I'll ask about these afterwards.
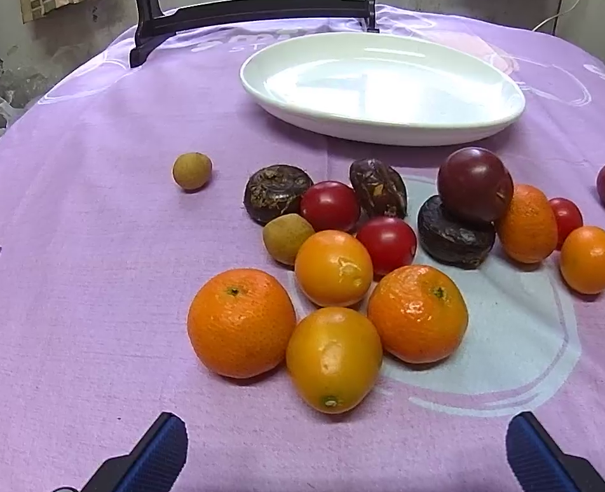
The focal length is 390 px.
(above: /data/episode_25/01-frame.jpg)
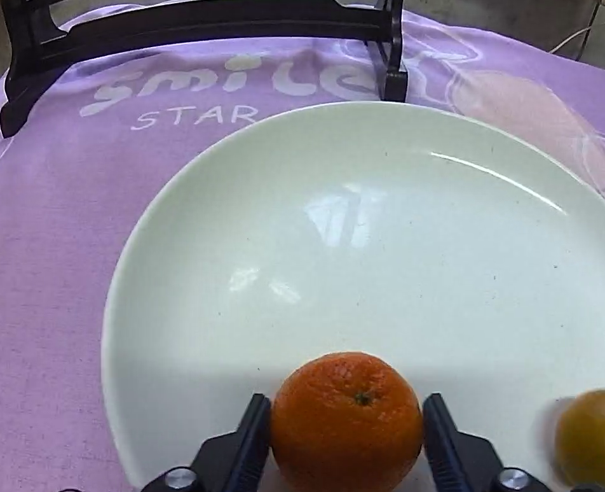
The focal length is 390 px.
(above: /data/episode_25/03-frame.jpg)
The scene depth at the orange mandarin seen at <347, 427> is 3 inches.
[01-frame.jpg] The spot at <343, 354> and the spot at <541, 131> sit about 13 inches from each other.
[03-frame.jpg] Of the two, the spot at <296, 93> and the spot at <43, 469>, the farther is the spot at <296, 93>.
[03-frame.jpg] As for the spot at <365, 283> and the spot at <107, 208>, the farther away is the spot at <107, 208>.
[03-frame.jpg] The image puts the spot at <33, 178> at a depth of 9 inches.
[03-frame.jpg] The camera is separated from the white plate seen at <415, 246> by 7 inches.
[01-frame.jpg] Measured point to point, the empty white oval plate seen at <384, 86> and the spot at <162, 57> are 13 inches apart.
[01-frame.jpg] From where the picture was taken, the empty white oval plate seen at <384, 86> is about 14 inches away.
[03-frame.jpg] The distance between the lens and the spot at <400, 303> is 6 inches.
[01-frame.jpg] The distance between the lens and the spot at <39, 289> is 8 inches.
